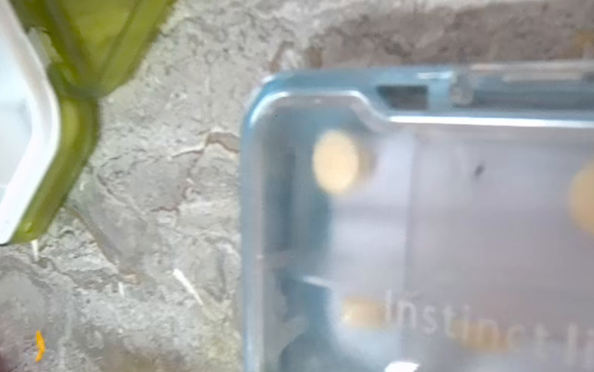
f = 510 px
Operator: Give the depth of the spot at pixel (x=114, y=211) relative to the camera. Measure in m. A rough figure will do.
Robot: approximately 0.17 meters
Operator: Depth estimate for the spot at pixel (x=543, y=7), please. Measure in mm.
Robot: approximately 85 millimeters
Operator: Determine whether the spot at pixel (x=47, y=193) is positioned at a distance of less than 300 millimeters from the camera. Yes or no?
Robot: yes
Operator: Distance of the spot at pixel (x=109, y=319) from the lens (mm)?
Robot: approximately 179 millimeters
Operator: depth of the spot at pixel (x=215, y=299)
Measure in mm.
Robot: approximately 144 millimeters
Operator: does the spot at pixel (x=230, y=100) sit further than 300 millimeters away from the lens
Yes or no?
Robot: no
